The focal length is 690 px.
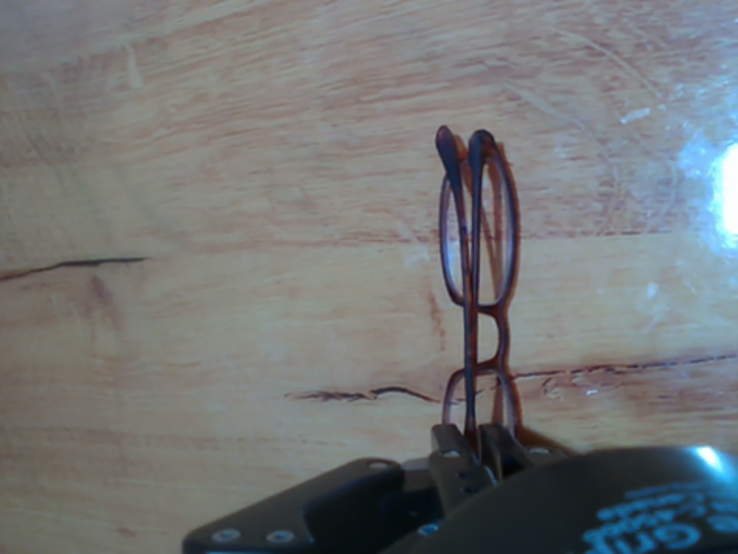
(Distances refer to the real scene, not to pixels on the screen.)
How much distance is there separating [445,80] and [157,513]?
0.225 meters

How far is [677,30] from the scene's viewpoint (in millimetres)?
206

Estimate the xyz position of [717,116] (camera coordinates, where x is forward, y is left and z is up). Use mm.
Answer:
(199, -98, 45)

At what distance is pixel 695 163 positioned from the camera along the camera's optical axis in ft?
0.663

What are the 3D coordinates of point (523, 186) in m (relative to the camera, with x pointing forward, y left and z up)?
(0.228, -0.050, 0.029)

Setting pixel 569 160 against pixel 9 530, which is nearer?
pixel 569 160

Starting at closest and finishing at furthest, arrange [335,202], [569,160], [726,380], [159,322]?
[726,380], [569,160], [335,202], [159,322]

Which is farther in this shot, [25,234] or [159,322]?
[25,234]

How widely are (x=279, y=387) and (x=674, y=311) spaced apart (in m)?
0.150

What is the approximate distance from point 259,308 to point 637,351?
14.7cm

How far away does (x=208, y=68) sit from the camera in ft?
1.001

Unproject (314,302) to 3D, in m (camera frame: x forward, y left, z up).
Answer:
(0.272, 0.021, -0.010)

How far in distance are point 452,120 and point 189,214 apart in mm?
131

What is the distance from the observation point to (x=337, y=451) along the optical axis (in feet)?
0.866

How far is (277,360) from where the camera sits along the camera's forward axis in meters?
0.281

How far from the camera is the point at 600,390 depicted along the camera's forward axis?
214mm

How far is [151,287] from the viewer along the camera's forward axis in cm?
32.1

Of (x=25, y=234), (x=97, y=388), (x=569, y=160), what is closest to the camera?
(x=569, y=160)

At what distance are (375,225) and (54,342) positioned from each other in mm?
201

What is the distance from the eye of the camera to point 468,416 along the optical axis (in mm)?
234

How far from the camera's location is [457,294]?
240mm

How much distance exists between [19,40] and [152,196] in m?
0.146

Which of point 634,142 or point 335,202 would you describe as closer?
point 634,142
